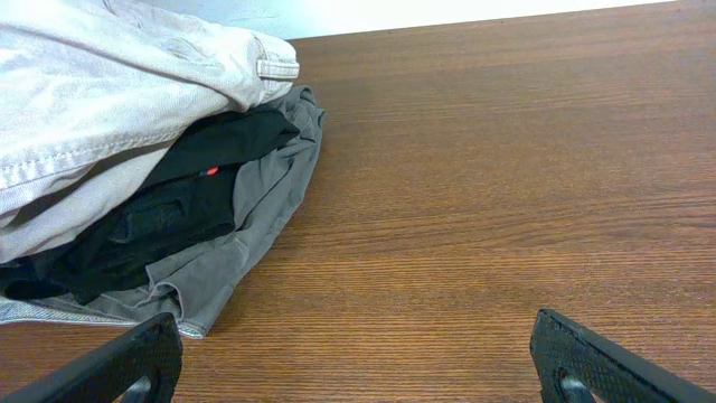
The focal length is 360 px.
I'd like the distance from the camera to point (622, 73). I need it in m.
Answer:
Roughly 0.409 meters
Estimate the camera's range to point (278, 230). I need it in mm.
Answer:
Roughly 272 millimeters
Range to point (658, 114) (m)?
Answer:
Roughly 0.352 meters
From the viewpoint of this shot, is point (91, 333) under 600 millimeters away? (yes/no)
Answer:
Yes
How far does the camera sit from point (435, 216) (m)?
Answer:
Roughly 0.293 meters
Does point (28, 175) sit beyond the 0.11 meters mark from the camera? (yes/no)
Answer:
Yes
